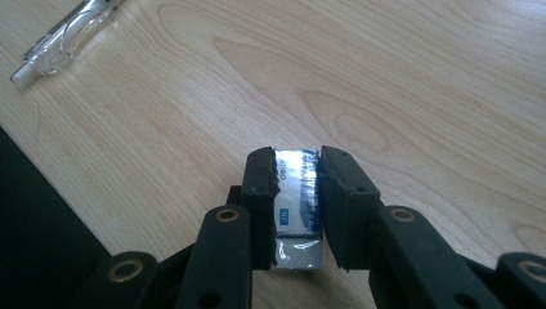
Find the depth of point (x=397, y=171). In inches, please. 4.5 inches.
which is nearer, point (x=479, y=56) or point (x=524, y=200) Point (x=524, y=200).
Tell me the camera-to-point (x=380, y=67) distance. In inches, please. 5.4 inches.
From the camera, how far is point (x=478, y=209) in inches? 4.3 inches.
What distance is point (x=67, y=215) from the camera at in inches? 4.4 inches.
